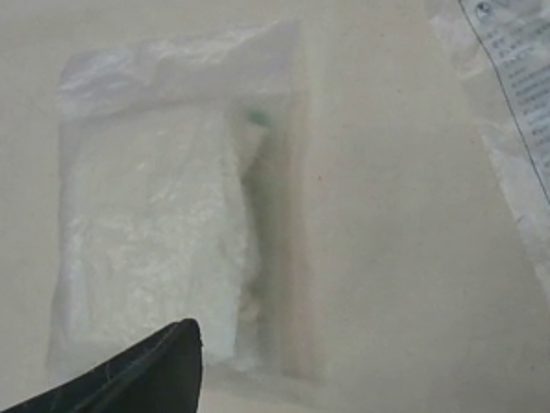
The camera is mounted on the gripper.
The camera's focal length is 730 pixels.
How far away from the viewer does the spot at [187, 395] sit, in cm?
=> Roughly 14.0 cm from the viewpoint.
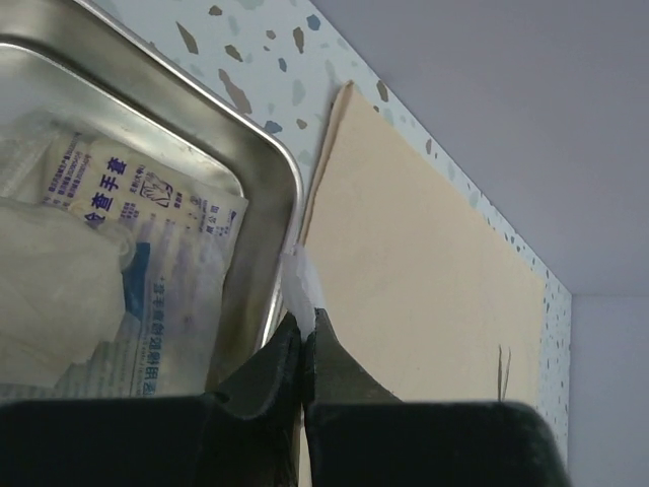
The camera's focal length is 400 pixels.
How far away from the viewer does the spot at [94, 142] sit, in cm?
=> Roughly 17.3 cm from the viewpoint.
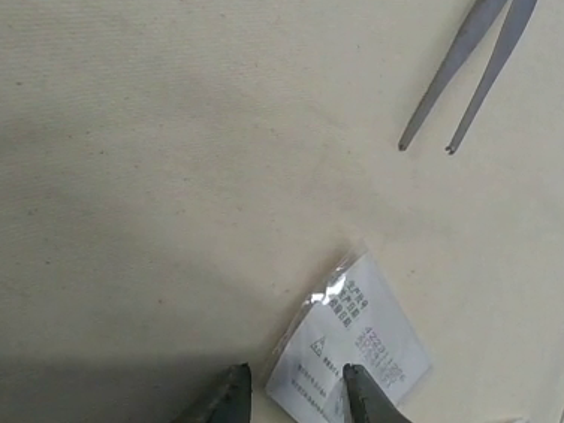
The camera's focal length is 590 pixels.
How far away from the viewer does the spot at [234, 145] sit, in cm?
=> Roughly 13.5 cm from the viewpoint.
